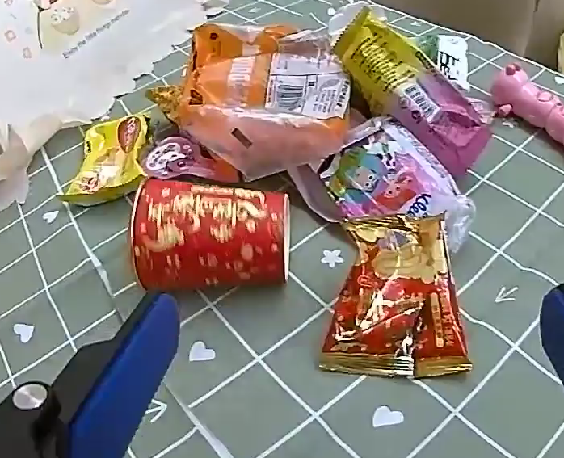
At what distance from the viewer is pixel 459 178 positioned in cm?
33.7

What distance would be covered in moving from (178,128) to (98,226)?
12.4 centimetres

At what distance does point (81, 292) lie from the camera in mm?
313

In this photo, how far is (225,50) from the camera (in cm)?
38.8

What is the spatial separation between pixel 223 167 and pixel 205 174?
14 millimetres

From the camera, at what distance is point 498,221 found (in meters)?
0.30

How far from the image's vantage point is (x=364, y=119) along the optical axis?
34.8 cm

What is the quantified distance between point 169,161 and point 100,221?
71 mm

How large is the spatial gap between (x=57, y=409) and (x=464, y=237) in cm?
25.2

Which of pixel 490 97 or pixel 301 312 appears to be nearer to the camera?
pixel 301 312

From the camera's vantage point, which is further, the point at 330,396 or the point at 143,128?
the point at 143,128

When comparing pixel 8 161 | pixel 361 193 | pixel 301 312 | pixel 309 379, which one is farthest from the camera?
pixel 8 161

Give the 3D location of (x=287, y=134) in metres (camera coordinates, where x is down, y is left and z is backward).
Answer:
(-0.060, -0.003, -0.313)

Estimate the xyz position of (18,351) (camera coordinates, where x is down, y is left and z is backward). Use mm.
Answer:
(84, 174, -285)

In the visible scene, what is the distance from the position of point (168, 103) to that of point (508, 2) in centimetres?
76.7

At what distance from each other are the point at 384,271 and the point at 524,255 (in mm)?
102

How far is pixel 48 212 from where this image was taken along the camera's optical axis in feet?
1.23

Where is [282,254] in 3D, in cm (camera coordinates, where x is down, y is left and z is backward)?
(1.4, 0.0, -26.6)

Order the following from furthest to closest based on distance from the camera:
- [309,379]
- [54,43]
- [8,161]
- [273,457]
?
[54,43] → [8,161] → [309,379] → [273,457]

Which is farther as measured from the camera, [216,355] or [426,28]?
[426,28]

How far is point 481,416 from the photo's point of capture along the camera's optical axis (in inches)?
8.68

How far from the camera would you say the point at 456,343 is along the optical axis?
0.776ft

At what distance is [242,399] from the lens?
25.1 centimetres
